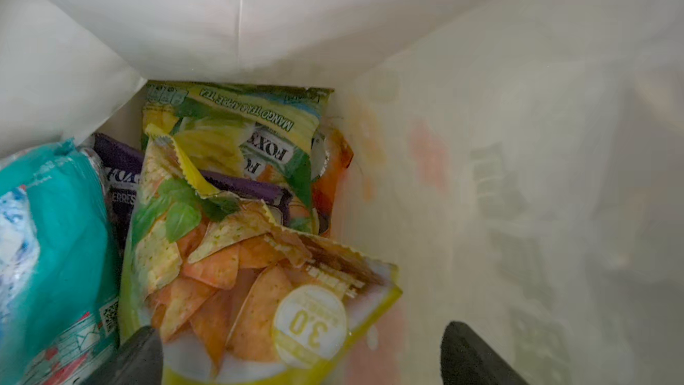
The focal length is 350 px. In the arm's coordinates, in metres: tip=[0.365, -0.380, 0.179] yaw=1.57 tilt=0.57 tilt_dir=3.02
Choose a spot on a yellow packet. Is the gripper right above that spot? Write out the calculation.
Yellow packet: at (260, 298)
Spot straight below the gripper: (300, 349)
Offset right in the image ≈ -0.010 m
Offset up in the image ≈ 0.012 m
Image right, in the arm's axes = (cos(yaw), sin(yaw)) = (cos(1.57), sin(1.57)) = (0.001, 1.000)
Image up, in the arm's axes = (-sin(yaw), cos(yaw)) = (-1.000, 0.001)
Move = offset right × image right + offset up × image up = -0.010 × (0.001, 1.000) + 0.012 × (-1.000, 0.001) = (-0.012, -0.010) m
Goal = tip + move = (0.365, -0.380) + (-0.012, -0.010) = (0.353, -0.390) m
Distance to move = √((-0.012)² + (-0.010)²) = 0.016 m
Lined up (within 0.02 m)? 0.016 < 0.02, so yes
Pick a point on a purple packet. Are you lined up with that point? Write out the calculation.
Purple packet: at (119, 156)
Spot straight below the gripper: (300, 349)
Offset right in the image ≈ -0.093 m
Offset up in the image ≈ 0.057 m
Image right, in the arm's axes = (cos(yaw), sin(yaw)) = (cos(1.57), sin(1.57)) = (0.001, 1.000)
Image up, in the arm's axes = (-sin(yaw), cos(yaw)) = (-1.000, 0.001)
Move = offset right × image right + offset up × image up = -0.093 × (0.001, 1.000) + 0.057 × (-1.000, 0.001) = (-0.057, -0.093) m
Goal = tip + move = (0.365, -0.380) + (-0.057, -0.093) = (0.308, -0.473) m
Distance to move = √((-0.057)² + (-0.093)²) = 0.109 m
Lined up (within 0.02 m)? 0.109 ≥ 0.02, so no
